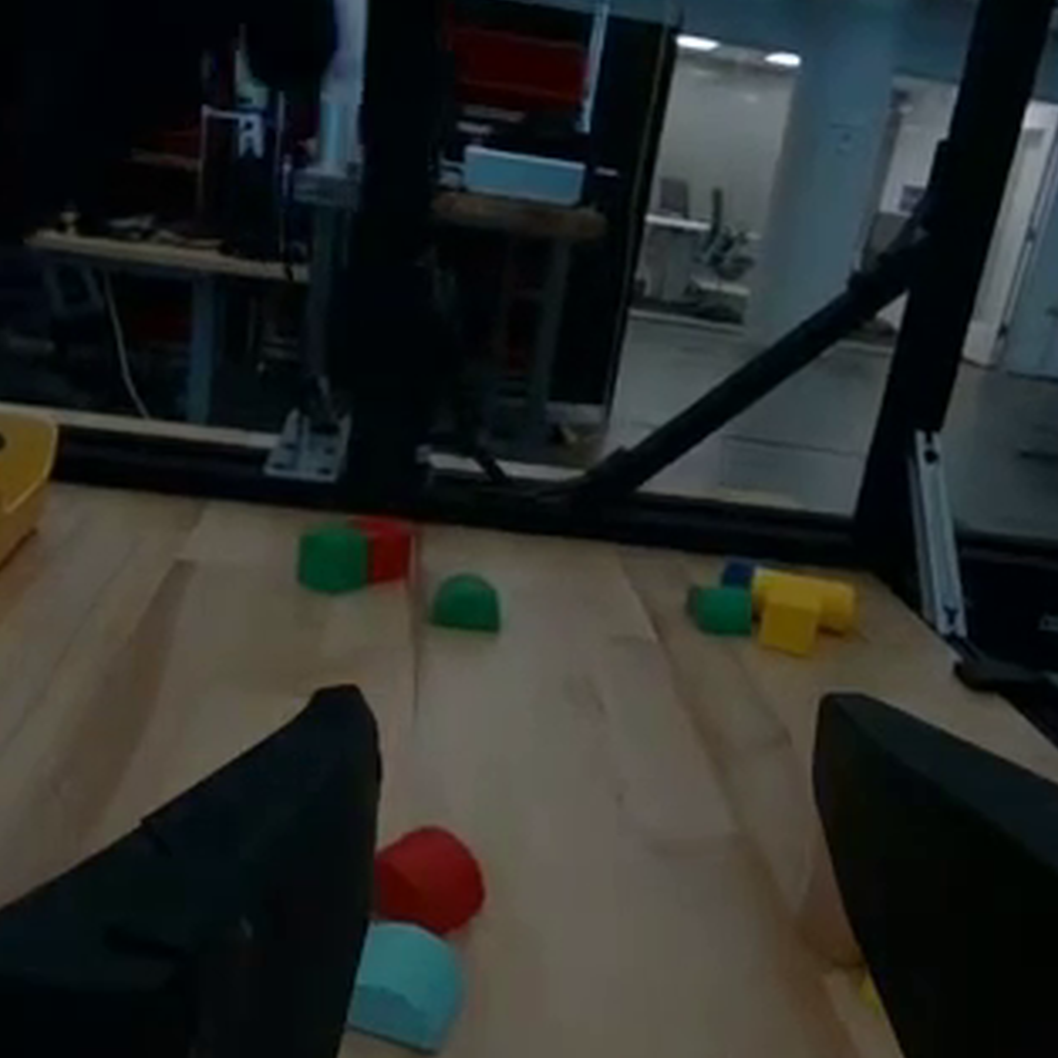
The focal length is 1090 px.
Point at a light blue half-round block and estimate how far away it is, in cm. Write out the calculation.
Pixel: (409, 999)
Opposite edges: (394, 1039), (424, 932)
Span in the image = √((424 − 394)² + (1039 − 932)²) = 111 px
Actual span ≈ 3.1 cm
Distance = focal length × actual span ÷ span in the image = 1090 × 3.1 ÷ 111 = 30.4 cm
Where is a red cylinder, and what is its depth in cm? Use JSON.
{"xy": [429, 884], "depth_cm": 36.2}
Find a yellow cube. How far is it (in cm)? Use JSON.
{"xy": [790, 621], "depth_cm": 64.5}
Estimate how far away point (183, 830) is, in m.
0.073
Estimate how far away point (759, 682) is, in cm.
58.6
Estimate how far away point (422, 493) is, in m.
0.769
